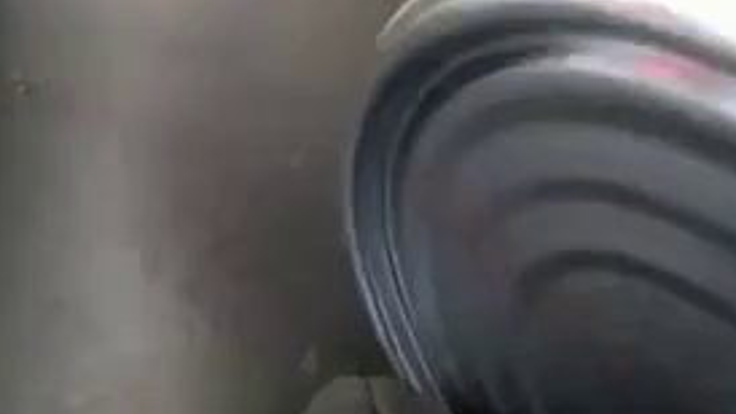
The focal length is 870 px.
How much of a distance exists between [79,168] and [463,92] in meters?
0.062

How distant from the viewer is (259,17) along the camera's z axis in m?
0.138

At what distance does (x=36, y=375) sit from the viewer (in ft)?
0.338

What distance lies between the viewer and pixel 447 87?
0.265ft

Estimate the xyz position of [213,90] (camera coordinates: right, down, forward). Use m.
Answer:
(-0.023, -0.017, 0.129)

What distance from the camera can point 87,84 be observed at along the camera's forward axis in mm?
124

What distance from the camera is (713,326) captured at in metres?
0.073

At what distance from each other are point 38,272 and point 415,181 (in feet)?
0.172

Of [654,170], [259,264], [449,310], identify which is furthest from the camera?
[259,264]

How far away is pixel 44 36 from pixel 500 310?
80mm

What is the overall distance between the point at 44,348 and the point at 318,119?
0.052 m

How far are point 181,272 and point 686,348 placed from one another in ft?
0.212

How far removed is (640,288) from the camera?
76 millimetres

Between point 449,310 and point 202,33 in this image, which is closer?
point 449,310

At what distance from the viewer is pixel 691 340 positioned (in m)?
0.074

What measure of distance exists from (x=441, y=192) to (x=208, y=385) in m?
0.042

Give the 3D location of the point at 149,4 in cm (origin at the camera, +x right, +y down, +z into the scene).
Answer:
(-3.4, -3.1, 13.4)

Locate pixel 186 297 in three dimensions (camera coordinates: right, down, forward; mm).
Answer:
(-24, 12, 113)

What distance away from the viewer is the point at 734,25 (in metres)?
0.065

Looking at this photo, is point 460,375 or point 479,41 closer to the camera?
point 479,41

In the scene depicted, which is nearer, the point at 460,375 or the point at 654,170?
the point at 654,170

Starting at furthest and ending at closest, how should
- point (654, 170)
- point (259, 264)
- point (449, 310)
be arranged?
1. point (259, 264)
2. point (449, 310)
3. point (654, 170)

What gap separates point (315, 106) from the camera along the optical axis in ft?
0.433
